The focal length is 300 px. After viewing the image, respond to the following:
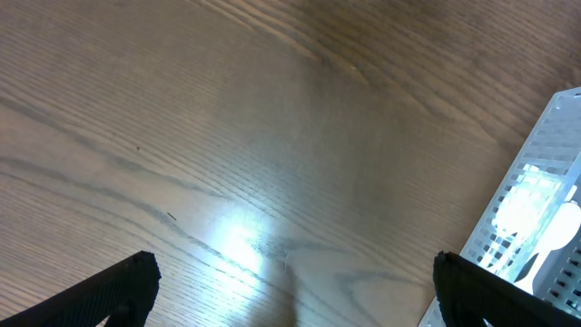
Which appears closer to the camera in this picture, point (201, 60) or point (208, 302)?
point (201, 60)

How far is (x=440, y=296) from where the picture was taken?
0.301 ft

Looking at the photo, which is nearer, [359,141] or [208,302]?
[359,141]

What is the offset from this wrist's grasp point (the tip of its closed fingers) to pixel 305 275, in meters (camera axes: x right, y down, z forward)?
(0.016, 0.099, 0.254)

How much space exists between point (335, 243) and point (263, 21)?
262 millimetres

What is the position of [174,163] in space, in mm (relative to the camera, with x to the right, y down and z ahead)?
(-135, -1, 337)

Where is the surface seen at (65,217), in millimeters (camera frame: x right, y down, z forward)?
(-270, 64, 347)

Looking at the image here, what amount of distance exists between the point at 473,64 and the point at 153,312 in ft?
1.547

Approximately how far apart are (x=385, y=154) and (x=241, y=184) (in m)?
0.166

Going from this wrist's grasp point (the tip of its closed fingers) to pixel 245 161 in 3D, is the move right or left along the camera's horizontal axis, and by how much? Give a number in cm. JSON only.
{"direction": "left", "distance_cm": 5.3}

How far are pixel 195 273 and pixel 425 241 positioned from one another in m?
0.274

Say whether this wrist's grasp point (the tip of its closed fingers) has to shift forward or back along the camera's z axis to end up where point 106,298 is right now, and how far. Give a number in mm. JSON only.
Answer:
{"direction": "back", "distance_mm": 24}

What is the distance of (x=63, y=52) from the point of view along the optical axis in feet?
1.066

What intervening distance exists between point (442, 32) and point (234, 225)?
0.316m

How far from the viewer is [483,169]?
13.07 inches

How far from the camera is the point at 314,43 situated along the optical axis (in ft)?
1.049

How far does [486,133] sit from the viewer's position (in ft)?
1.074

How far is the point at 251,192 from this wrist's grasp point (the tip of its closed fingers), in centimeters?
24.9

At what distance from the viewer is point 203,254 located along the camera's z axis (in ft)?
1.146

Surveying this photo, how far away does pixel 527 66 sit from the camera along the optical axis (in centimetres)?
31.9

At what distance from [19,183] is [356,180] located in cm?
39.3

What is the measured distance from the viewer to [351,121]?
1.078ft

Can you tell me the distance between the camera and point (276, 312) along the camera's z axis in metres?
0.356

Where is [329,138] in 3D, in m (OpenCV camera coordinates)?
(0.040, -0.028, 0.331)
